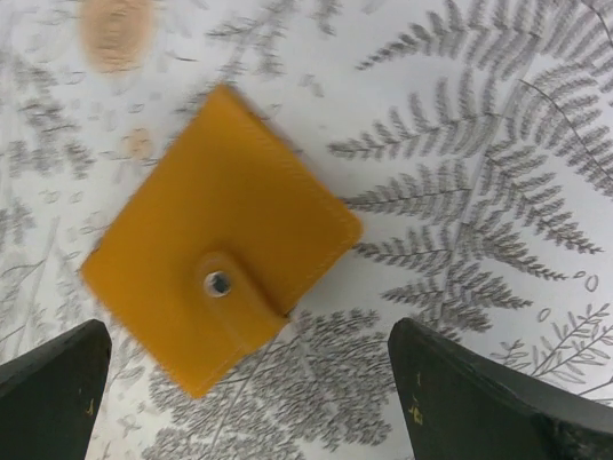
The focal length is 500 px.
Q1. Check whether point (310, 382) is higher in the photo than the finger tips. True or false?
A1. False

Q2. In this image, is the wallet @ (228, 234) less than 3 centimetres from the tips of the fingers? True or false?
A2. False

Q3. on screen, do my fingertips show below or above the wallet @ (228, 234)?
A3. Below

